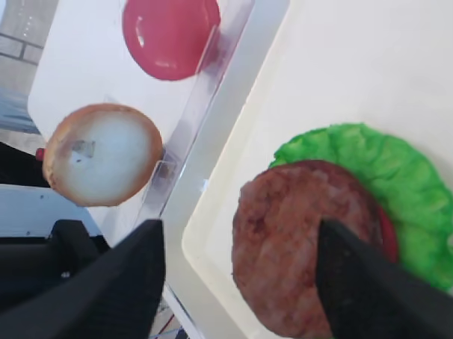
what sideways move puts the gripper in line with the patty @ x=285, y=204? Something like 2.3cm right.
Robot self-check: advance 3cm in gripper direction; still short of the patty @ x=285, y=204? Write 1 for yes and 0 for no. 1
